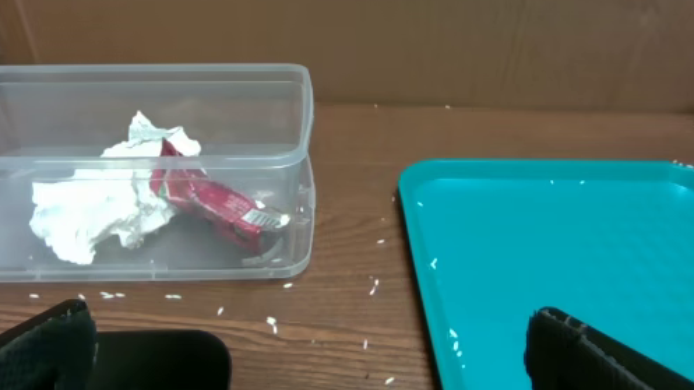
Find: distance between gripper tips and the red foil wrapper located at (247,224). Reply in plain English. The straight-line distance between the gripper tips and the red foil wrapper located at (247,224) is 0.225 metres.
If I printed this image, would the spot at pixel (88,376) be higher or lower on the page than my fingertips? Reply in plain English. The spot at pixel (88,376) is lower in the image.
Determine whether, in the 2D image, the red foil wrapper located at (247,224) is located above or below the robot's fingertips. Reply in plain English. In the 2D image, the red foil wrapper located at (247,224) is above the robot's fingertips.
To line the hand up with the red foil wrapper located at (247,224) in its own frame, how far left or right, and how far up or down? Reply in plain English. To line the gripper up with the red foil wrapper located at (247,224) in its own frame, it should move 0.045 metres left and 0.103 metres down.
